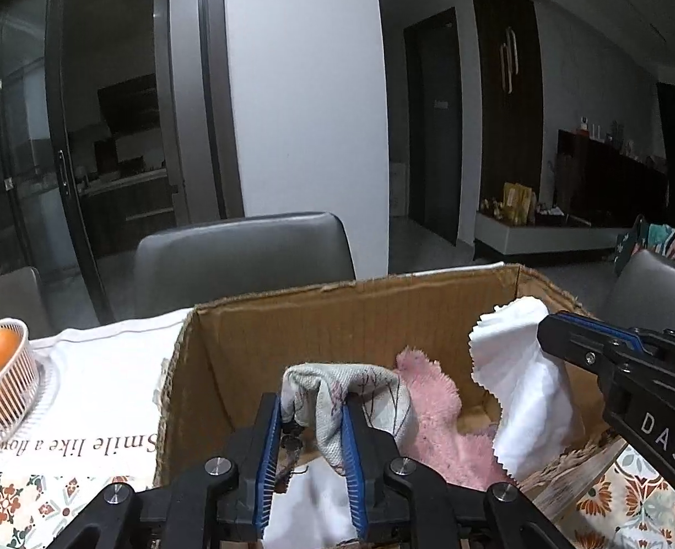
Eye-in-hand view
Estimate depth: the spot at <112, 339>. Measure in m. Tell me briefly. The spot at <112, 339> has a depth from the camera of 0.411m.
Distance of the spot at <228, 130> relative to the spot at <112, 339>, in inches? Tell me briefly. The segment joining the spot at <112, 339> and the spot at <228, 130> has a length of 36.8in.
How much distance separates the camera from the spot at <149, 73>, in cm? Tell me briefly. Along the camera's viewing axis, the spot at <149, 73> is 241.8cm out.
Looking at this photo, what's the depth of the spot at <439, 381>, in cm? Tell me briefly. The distance between the lens and the spot at <439, 381> is 22.2cm.
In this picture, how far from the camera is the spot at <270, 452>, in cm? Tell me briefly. In this image, the depth of the spot at <270, 452> is roughly 7.8cm.
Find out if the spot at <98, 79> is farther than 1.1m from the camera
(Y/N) Y
